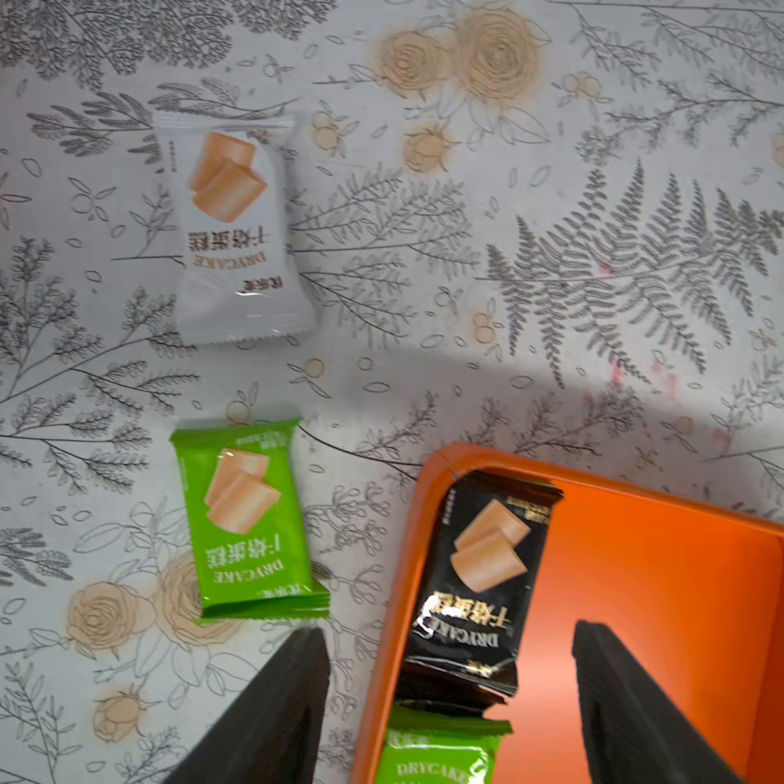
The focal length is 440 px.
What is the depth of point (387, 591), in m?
0.198
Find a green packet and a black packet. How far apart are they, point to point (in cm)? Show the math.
Green packet: at (435, 752), depth: about 16.4 cm
Black packet: at (487, 577), depth: about 16.9 cm
Gap across the image: about 6.3 cm
Depth gap = 16.9 - 16.4 = 0.5 cm
Total distance = sqrt(gap across the image^2 + depth gap^2) = sqrt(6.3^2 + 0.5^2) = 6.3 cm
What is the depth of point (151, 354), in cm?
18.8
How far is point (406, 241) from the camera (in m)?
0.200
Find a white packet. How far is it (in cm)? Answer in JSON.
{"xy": [237, 225], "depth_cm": 17.9}
